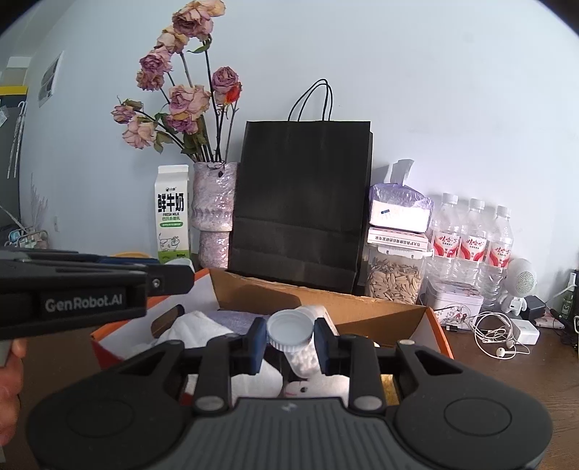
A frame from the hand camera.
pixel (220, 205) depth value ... 53.5 centimeters
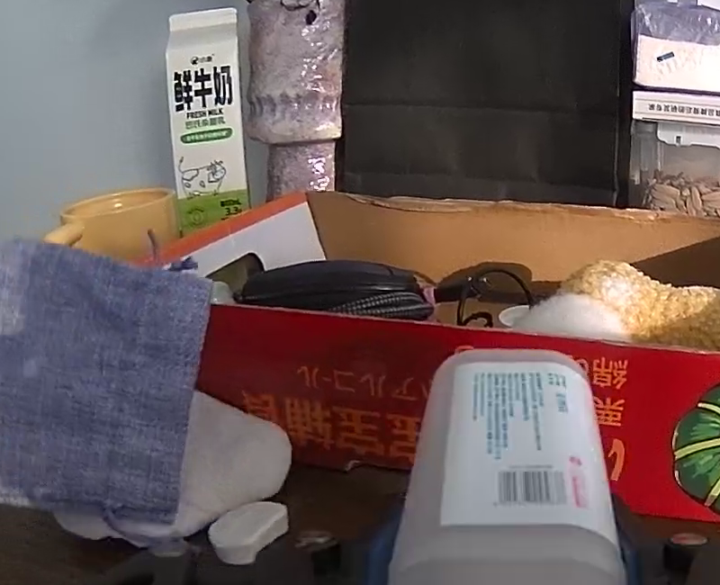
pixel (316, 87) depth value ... 62.4 centimeters
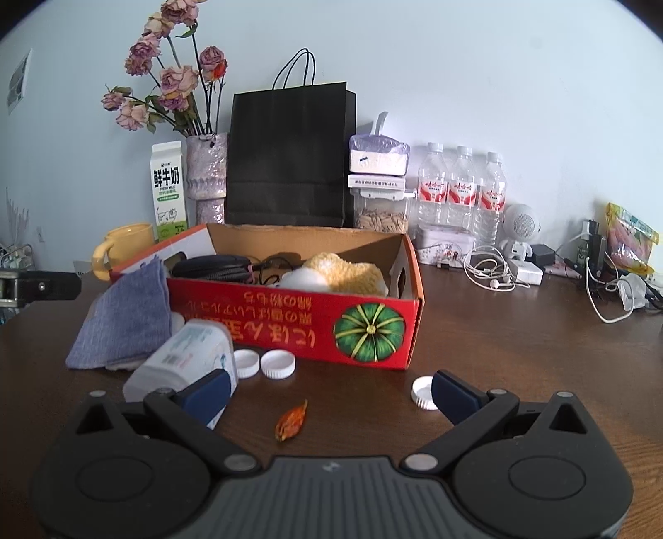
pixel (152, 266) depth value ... 25.4 centimeters
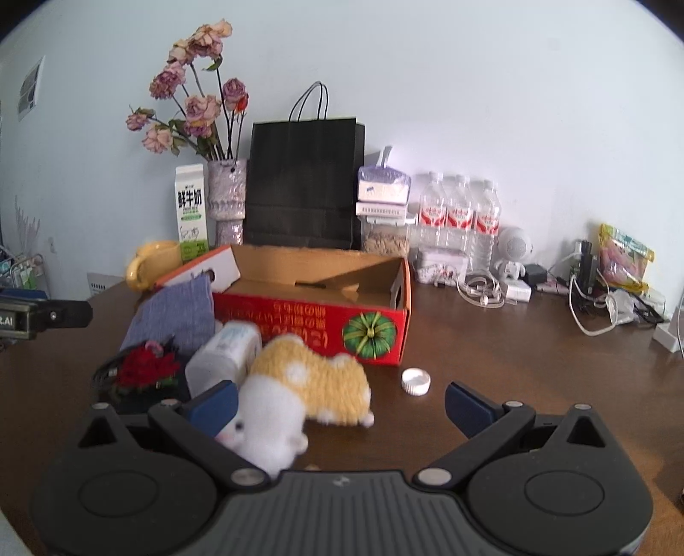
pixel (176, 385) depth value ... 25.7 centimeters
